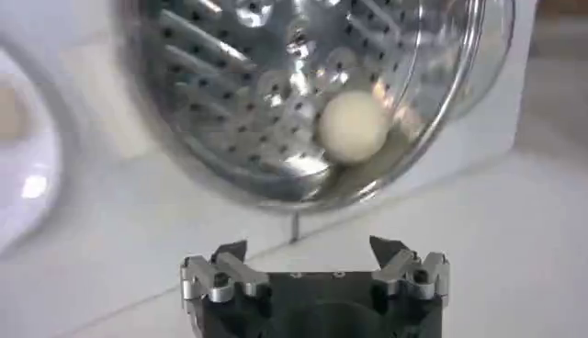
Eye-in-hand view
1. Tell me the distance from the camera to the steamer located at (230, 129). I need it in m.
0.291 m.
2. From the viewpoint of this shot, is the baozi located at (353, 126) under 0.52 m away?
Yep.
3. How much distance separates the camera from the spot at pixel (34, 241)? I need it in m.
0.387 m.
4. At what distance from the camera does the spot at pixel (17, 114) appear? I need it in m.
0.328 m.
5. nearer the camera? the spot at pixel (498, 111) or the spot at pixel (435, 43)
The spot at pixel (435, 43).
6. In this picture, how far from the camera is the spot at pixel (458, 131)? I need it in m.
0.614 m.
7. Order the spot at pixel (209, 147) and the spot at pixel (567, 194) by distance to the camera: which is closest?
The spot at pixel (209, 147).
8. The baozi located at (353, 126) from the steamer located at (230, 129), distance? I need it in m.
0.121 m.
